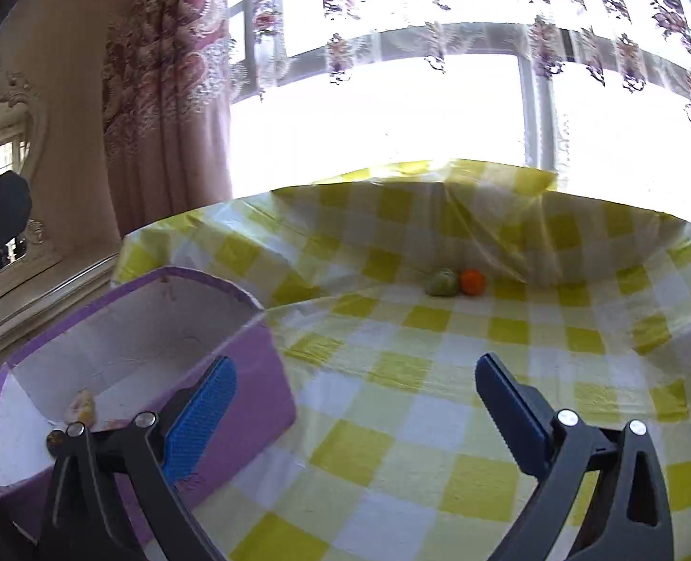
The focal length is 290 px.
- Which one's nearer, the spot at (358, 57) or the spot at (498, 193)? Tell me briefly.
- I'd say the spot at (498, 193).
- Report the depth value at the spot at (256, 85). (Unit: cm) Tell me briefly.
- Roughly 56.1 centimetres.
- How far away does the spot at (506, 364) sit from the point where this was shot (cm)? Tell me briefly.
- The camera is 28.5 centimetres from the spot at (506, 364).
